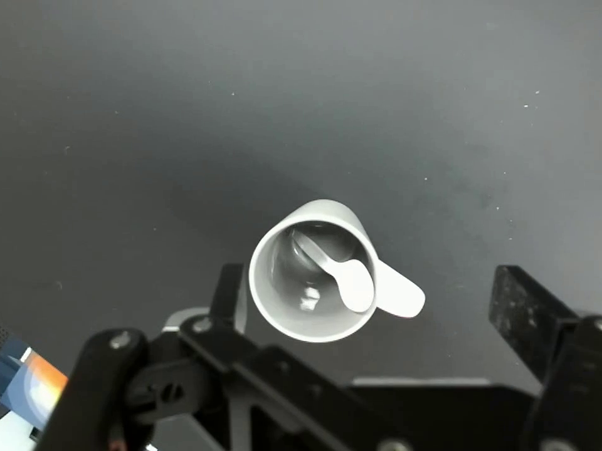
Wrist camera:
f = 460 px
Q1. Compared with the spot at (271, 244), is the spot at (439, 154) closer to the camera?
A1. No.

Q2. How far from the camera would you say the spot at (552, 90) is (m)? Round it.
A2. Approx. 0.38 metres.

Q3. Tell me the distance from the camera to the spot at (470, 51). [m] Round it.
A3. Approx. 0.38 metres.

